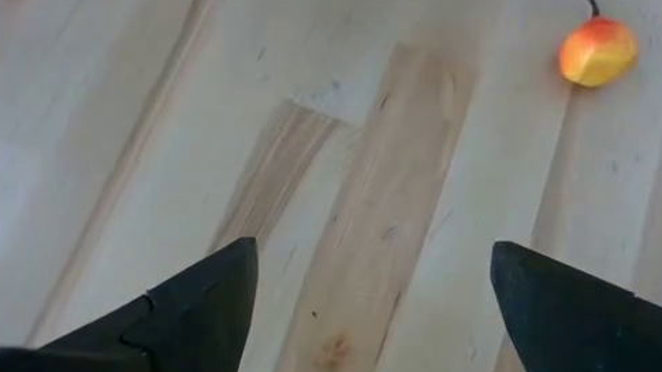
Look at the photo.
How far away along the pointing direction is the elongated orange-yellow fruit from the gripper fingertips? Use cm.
10.0

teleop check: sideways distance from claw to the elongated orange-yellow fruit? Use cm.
10.3 to the right

